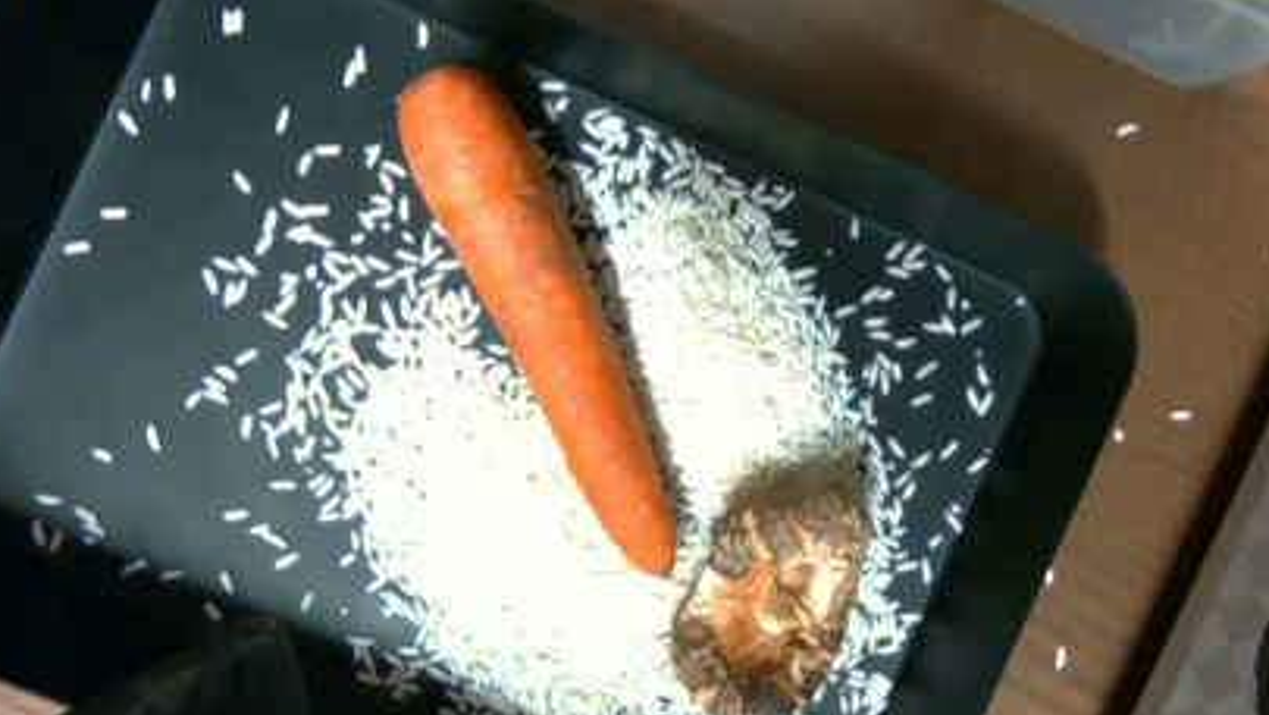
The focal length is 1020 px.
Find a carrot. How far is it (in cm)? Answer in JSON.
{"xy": [468, 145], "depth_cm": 23.8}
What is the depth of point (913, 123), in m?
0.28
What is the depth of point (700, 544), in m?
0.27
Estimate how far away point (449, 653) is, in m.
0.27
